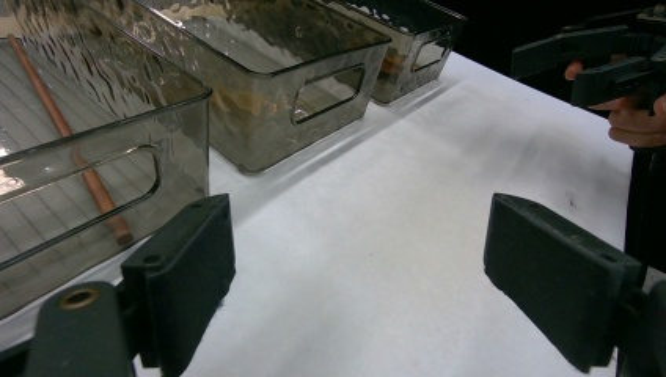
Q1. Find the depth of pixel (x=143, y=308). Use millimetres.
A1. 65 millimetres

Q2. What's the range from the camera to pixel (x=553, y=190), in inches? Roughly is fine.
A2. 12 inches

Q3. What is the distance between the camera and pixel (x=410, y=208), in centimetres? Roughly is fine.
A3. 25 centimetres

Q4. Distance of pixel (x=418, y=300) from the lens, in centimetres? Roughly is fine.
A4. 19 centimetres

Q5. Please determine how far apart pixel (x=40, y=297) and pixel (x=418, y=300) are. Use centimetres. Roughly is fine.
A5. 18 centimetres

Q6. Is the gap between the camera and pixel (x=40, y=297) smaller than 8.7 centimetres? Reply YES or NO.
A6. NO

